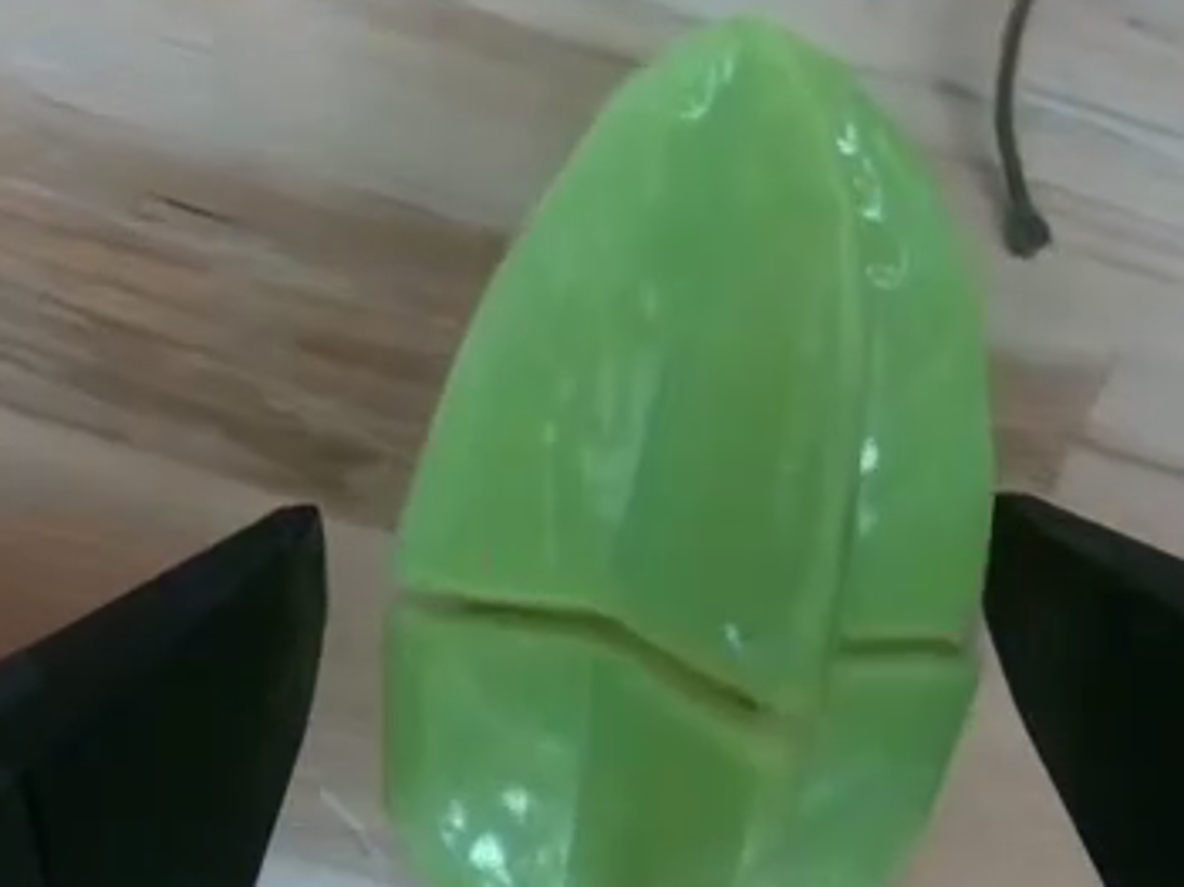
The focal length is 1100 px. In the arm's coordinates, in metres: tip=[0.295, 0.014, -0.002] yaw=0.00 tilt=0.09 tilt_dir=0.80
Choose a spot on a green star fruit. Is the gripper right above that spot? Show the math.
Green star fruit: at (689, 483)
Going straight down, the gripper lands at: (648, 548)
Offset right in the picture ≈ 0.000 m
Offset up in the picture ≈ 0.016 m
Picture right, in the arm's axes = (cos(yaw), sin(yaw)) = (cos(0.00), sin(0.00)) = (1.000, 0.000)
Picture up, in the arm's axes = (-sin(yaw), cos(yaw)) = (0.000, 1.000)
Move = offset right × picture right + offset up × picture up = 0.000 × (1.000, 0.000) + 0.016 × (0.000, 1.000) = (0.000, 0.016) m
New position = tip + move = (0.295, 0.014) + (0.000, 0.016) = (0.295, 0.030) m
Distance to move = √(0.000² + 0.016²) = 0.016 m
Lined up (within 0.02 m)? 0.016 < 0.02, so yes
